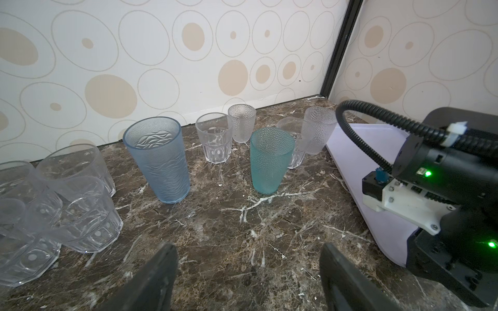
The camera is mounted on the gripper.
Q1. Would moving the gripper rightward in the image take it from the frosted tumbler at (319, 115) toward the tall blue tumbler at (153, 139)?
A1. no

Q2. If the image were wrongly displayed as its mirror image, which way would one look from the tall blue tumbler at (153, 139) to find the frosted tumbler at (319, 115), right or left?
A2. left

